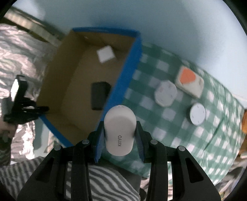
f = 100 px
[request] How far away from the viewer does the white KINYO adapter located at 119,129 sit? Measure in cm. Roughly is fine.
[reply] 10
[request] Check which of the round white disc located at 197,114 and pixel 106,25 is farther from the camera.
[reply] pixel 106,25
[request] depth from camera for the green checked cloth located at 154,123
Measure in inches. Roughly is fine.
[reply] 10
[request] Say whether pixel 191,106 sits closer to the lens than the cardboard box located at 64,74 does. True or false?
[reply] True.
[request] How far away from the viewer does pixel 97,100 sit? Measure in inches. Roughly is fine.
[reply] 9
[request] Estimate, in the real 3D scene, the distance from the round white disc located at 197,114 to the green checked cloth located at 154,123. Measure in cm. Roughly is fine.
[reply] 13
